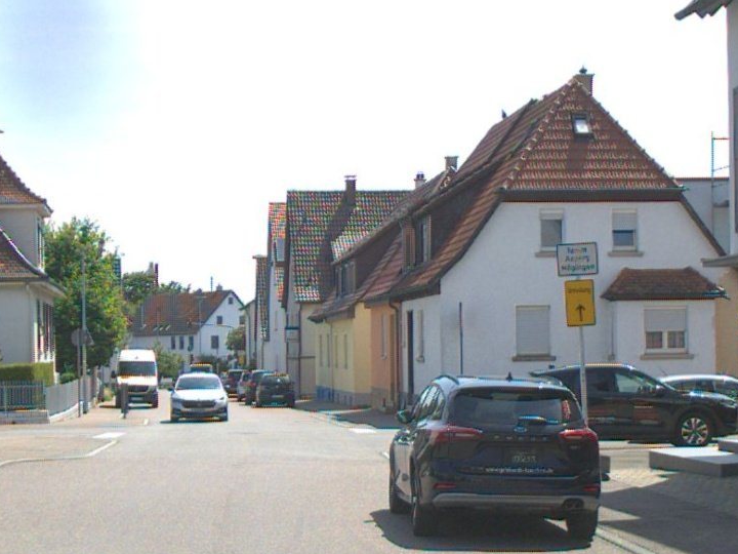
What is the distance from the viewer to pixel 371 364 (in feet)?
220

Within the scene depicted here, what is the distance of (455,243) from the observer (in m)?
49.7

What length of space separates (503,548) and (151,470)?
483 inches

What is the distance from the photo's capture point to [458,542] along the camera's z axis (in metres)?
15.4

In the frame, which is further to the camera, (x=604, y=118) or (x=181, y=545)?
(x=604, y=118)

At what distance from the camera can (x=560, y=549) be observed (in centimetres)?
1498

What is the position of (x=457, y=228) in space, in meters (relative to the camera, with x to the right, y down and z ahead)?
(2.75, -1.41, 51.32)

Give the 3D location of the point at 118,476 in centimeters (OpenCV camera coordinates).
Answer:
(-383, 289, 2513)

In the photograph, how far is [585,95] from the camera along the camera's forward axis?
49.1 meters

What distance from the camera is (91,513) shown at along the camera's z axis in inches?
728

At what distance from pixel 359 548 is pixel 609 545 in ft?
8.12

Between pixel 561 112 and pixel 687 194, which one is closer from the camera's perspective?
pixel 561 112

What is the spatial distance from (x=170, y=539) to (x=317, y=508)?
4.00 m

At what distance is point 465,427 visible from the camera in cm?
1543

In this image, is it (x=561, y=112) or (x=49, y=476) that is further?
(x=561, y=112)

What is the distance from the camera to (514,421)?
15324 mm

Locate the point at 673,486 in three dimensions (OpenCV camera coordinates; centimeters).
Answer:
(397, 260, 2149)

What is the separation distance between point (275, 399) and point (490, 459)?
181 feet

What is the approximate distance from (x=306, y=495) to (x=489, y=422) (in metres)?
6.27

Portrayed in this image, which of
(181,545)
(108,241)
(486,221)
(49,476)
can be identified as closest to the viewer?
(181,545)

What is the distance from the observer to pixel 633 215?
47750mm

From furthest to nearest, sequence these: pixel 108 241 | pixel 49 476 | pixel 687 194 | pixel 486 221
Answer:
pixel 108 241, pixel 687 194, pixel 486 221, pixel 49 476

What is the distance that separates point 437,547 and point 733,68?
12.3m
